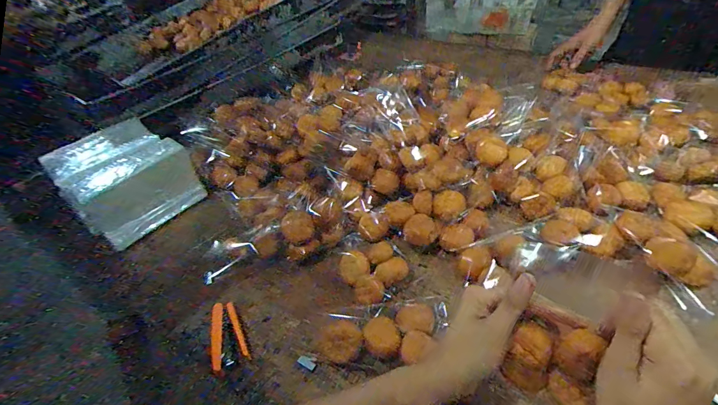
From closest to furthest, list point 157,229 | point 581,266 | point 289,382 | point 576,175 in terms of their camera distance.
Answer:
point 289,382, point 581,266, point 576,175, point 157,229

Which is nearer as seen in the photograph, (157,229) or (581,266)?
(581,266)

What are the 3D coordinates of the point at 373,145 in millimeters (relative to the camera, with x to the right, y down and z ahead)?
(27, -104, 669)

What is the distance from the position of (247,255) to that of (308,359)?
20.0cm

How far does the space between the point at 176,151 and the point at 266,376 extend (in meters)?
0.45

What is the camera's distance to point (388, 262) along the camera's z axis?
54.7 centimetres

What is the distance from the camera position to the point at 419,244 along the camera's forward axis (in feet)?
1.85

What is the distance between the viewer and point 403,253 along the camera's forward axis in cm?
55.5

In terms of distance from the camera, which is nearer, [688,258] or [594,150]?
[688,258]

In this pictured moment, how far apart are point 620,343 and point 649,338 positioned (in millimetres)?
20

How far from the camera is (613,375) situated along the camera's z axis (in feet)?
0.96

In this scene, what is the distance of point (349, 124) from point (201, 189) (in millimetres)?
328

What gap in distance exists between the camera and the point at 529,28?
2350 mm

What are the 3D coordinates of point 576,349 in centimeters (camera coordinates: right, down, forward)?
(19.4, 13.1, 32.8)

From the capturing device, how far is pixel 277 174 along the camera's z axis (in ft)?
2.53

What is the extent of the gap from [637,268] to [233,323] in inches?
22.26

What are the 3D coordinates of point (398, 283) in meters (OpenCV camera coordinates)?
(0.057, 0.116, 0.524)

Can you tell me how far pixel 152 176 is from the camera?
0.69 metres

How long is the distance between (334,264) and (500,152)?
333 millimetres

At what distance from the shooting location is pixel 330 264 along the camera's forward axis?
1.900 feet

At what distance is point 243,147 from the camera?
0.75 meters

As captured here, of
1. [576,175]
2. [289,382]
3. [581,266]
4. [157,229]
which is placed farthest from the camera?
[157,229]
